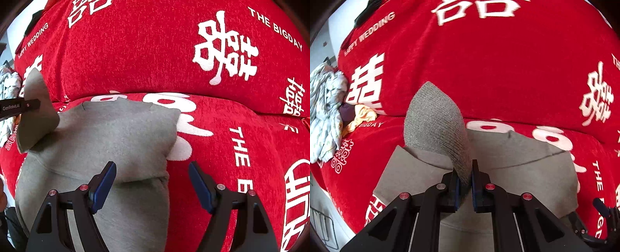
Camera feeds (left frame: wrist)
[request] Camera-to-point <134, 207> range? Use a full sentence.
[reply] The camera sees point <134, 207> at a depth of 132 millimeters.
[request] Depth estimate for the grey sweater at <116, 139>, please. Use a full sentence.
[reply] From the lens, the grey sweater at <116, 139> is about 214 millimeters away.
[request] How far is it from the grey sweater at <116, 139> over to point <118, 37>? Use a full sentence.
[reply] Between the grey sweater at <116, 139> and point <118, 37>, the distance is 256 millimeters.
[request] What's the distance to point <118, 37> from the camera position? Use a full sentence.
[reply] The image puts point <118, 37> at a depth of 226 millimeters.
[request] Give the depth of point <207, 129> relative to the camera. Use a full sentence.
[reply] The distance between the lens and point <207, 129> is 224 millimeters.
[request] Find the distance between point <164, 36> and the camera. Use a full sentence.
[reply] The depth of point <164, 36> is 209 millimeters.
